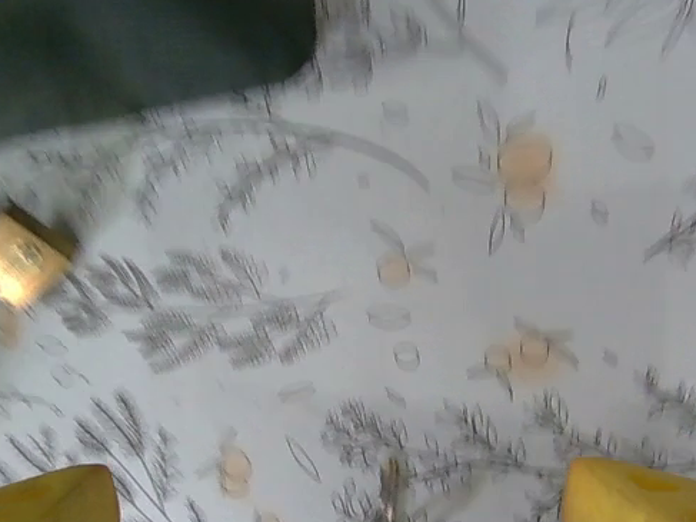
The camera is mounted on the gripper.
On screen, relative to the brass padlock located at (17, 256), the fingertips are lower.
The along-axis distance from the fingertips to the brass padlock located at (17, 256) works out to 8.7 centimeters.
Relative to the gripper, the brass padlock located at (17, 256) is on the left.
